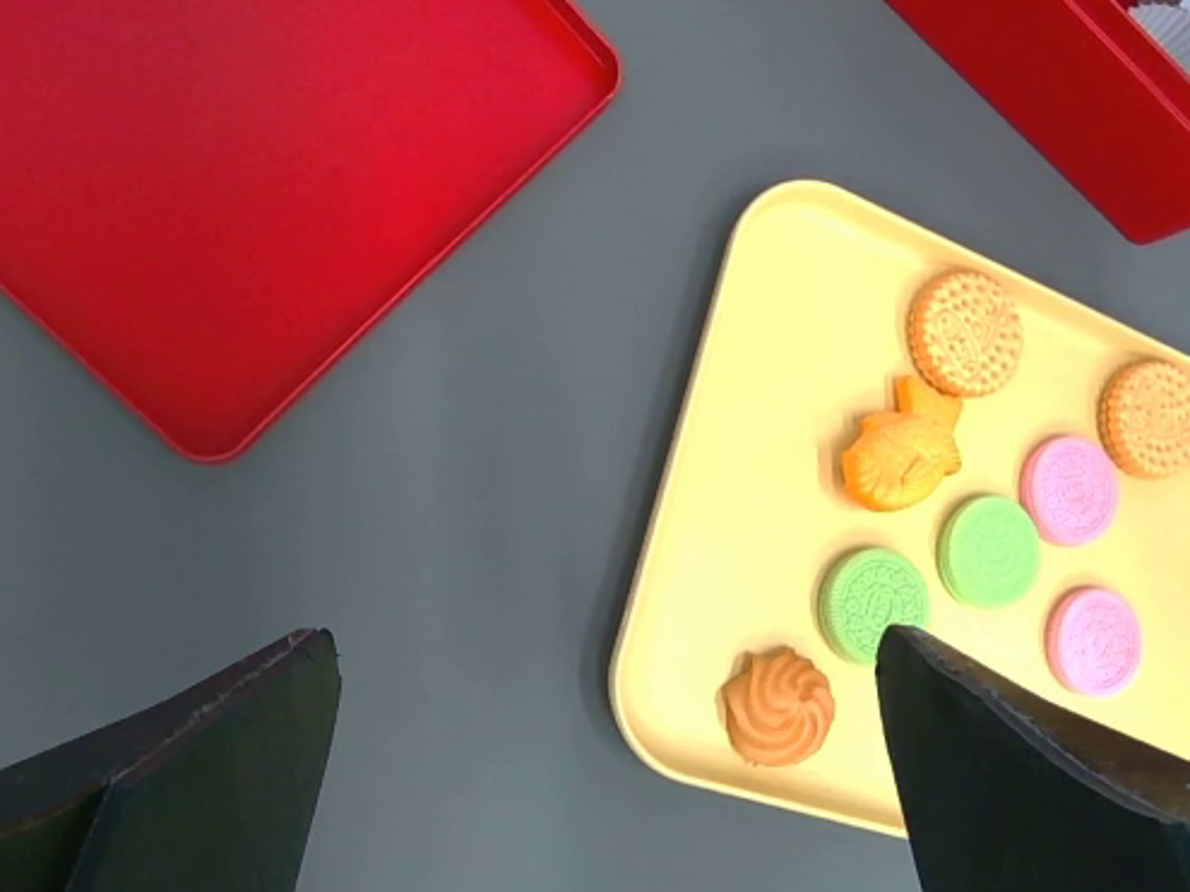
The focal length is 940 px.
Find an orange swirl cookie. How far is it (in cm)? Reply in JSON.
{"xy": [775, 698], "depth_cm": 32.7}
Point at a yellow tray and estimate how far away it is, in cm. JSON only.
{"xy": [804, 349], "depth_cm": 34.8}
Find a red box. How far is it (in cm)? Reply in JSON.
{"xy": [1027, 25], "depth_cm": 33.9}
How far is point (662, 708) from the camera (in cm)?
32.6
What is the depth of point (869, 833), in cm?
35.1
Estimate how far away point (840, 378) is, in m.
0.352
